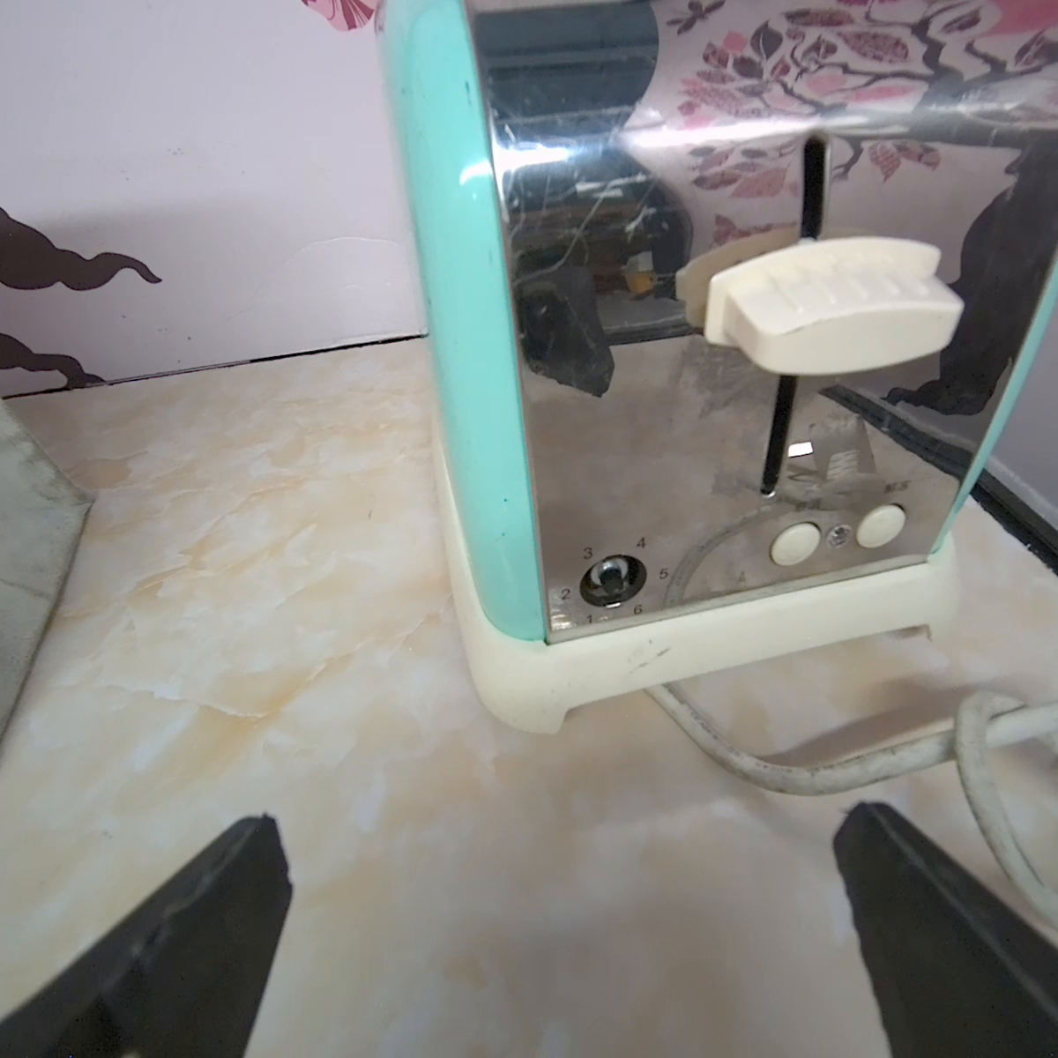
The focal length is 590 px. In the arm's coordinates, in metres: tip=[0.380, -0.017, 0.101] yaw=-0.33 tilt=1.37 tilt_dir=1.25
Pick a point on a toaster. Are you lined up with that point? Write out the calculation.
Toaster: at (747, 207)
Spot straight below the gripper: (588, 1024)
Offset right in the picture ≈ 0.044 m
Offset up in the picture ≈ 0.097 m
Picture right, in the arm's axes = (cos(yaw), sin(yaw)) = (cos(-0.33), sin(-0.33)) = (0.946, -0.324)
Picture up, in the arm's axes = (-sin(yaw), cos(yaw)) = (0.324, 0.946)
Move = offset right × picture right + offset up × picture up = 0.044 × (0.946, -0.324) + 0.097 × (0.324, 0.946) = (0.073, 0.078) m
New position = tip + move = (0.380, -0.017) + (0.073, 0.078) = (0.453, 0.061) m
Length of the move = √(0.073² + 0.078²) = 0.107 m
Lined up (within 0.02 m)? 0.107 ≥ 0.02, so no
